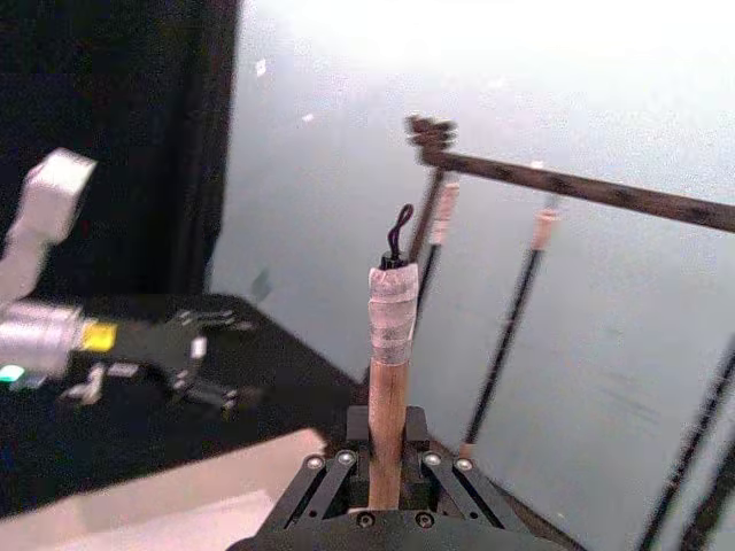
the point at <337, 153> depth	72.2 cm
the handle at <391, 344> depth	13.5 cm
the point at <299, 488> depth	12.0 cm
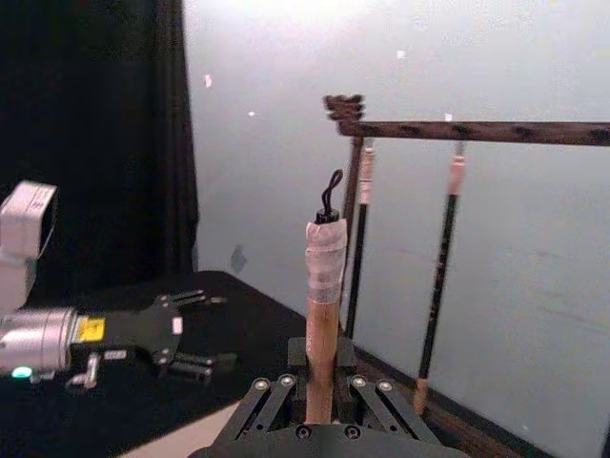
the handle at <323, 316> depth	13.9 cm
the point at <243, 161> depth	80.6 cm
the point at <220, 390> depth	48.5 cm
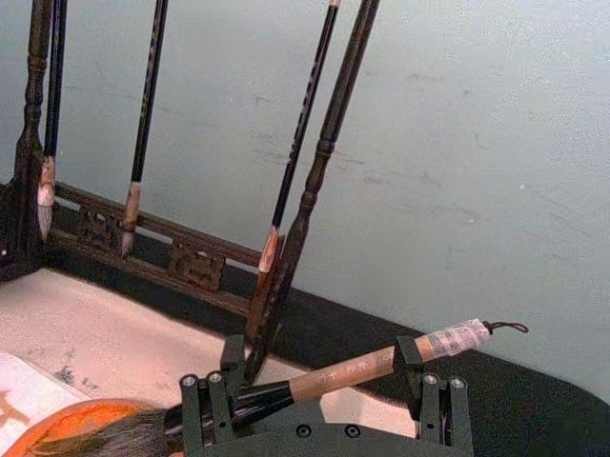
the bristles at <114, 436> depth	20.6 cm
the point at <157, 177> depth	50.6 cm
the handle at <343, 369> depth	20.9 cm
